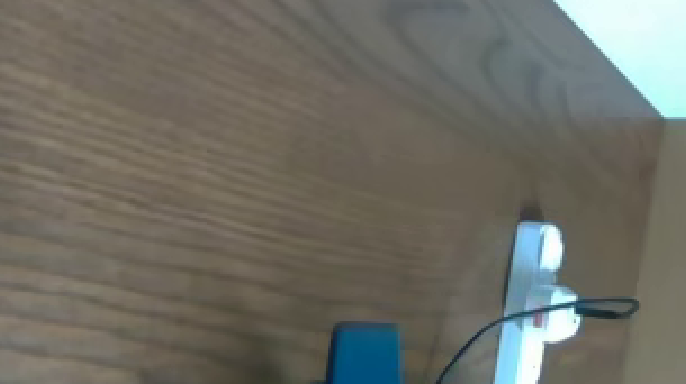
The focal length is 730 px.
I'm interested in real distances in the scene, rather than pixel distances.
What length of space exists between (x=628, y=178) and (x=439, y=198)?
480 mm

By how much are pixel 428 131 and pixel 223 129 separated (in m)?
0.204

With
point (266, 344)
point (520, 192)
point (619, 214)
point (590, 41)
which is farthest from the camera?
point (619, 214)

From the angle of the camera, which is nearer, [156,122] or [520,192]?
[156,122]

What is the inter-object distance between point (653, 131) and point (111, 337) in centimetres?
87.6

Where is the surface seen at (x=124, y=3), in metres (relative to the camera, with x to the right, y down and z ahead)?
(-0.096, -0.082, 0.333)

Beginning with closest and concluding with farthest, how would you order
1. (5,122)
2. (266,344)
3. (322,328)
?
1. (5,122)
2. (266,344)
3. (322,328)

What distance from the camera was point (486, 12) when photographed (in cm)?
60.4

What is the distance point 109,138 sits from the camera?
330 mm

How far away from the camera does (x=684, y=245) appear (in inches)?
39.06

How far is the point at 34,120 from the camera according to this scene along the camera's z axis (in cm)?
30.2

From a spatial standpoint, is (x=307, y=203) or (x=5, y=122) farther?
(x=307, y=203)

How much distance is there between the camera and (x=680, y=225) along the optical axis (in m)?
1.001

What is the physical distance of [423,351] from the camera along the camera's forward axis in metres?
0.566

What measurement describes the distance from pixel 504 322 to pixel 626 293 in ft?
1.324

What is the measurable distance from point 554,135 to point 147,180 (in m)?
0.495

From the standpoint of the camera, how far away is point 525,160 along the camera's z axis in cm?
68.8

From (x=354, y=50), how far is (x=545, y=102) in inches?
12.17

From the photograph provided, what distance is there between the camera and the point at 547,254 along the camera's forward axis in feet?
2.206

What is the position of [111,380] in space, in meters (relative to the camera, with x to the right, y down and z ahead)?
(-0.108, 0.089, 0.336)

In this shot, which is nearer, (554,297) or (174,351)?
(174,351)

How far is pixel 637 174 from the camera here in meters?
0.968

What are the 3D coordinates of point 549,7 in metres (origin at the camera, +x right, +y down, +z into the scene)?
(0.194, -0.171, 0.702)
